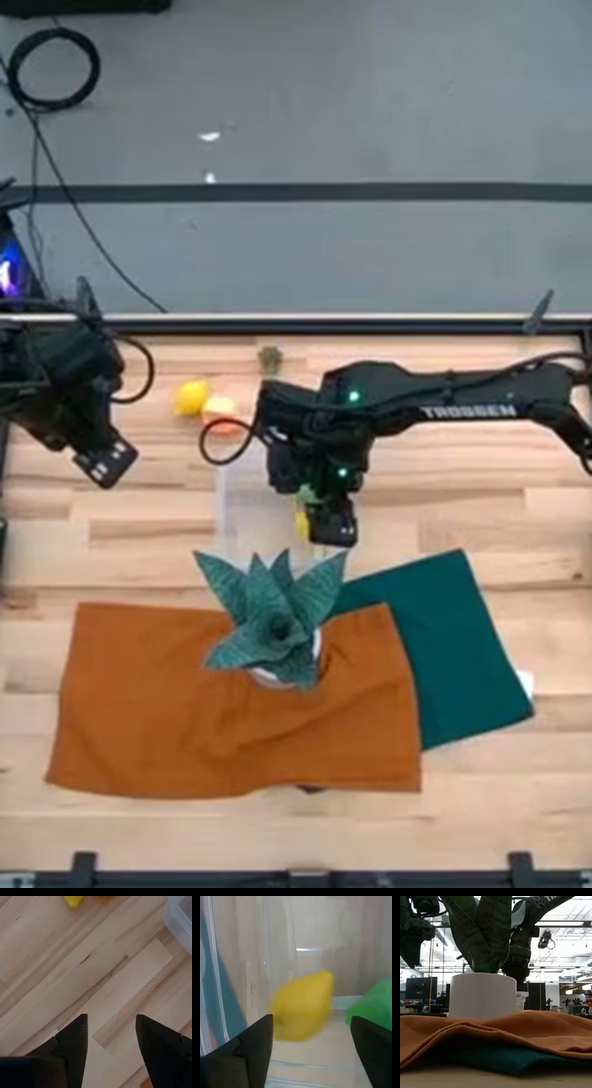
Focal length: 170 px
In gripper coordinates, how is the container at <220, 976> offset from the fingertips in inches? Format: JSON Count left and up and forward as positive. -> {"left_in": 3.4, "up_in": 0.3, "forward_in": 3.1}
